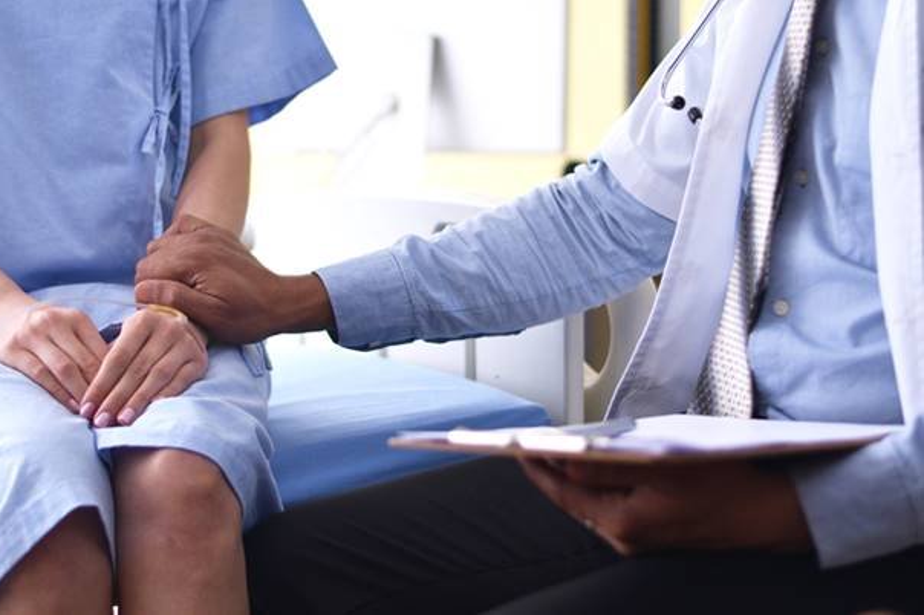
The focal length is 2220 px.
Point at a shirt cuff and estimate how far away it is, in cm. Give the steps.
Pixel: (369, 302)
Edges: (351, 260), (389, 344)
Size in pixels = √((389 − 351)² + (344 − 260)²) = 92 px
Physical size ≈ 7.5 cm
Depth = focal length × physical size / size in pixels = 2220 × 7.5 / 92 = 181.0 cm
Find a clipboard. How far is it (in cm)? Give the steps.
Pixel: (655, 438)
Edges: (389, 442), (898, 429)
Size in pixels = √((898 − 389)² + (442 − 429)²) = 509 px
Physical size ≈ 31.0 cm
Depth = focal length × physical size / size in pixels = 2220 × 31.0 / 509 = 135.2 cm
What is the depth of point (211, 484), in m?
1.591
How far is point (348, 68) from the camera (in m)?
2.541
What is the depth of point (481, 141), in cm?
243.7
